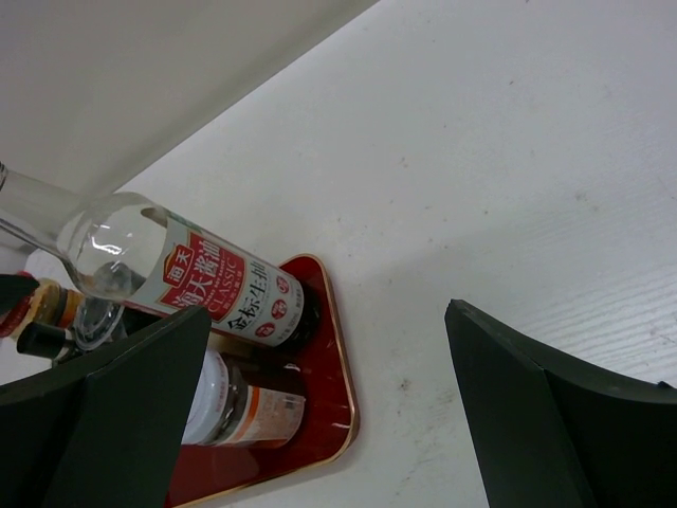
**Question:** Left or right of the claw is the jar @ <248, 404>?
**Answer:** left

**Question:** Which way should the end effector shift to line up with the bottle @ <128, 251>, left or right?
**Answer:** left

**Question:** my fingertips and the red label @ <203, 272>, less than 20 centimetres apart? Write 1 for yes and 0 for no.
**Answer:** 1

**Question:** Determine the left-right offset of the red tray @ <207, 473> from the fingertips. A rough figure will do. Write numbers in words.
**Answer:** eleven centimetres left

